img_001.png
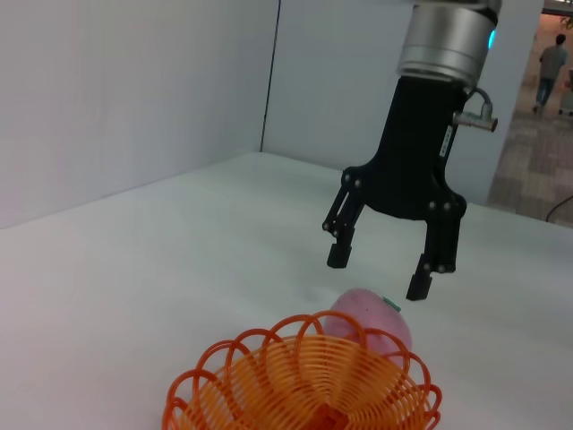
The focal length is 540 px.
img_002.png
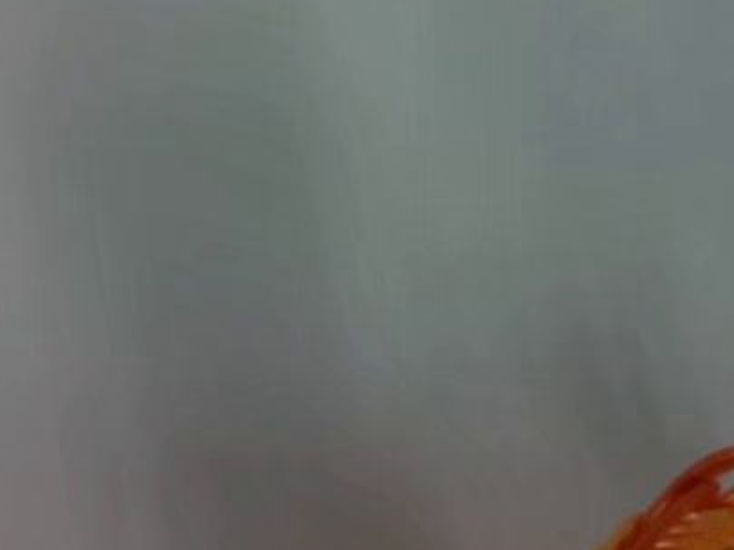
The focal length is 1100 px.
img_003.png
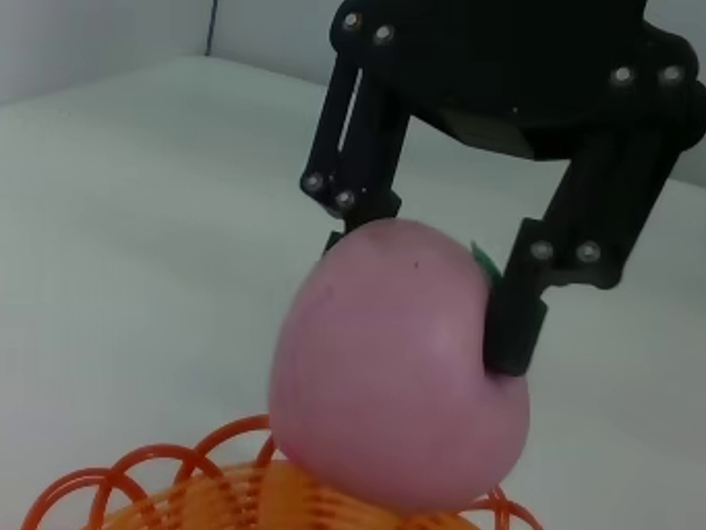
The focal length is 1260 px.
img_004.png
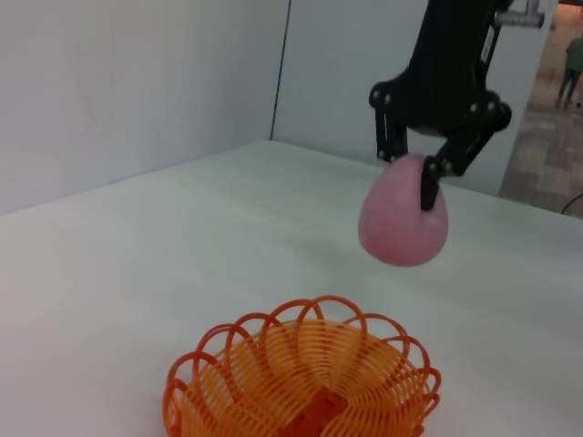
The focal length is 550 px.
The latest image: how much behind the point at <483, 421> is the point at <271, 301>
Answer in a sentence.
It's 9.7 cm deeper.
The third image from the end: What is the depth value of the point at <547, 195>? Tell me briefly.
Approximately 36.9 cm.
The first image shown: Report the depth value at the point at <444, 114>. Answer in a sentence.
Its depth is about 32.2 cm.
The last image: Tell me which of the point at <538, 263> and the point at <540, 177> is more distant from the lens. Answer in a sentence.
The point at <540, 177> is more distant.
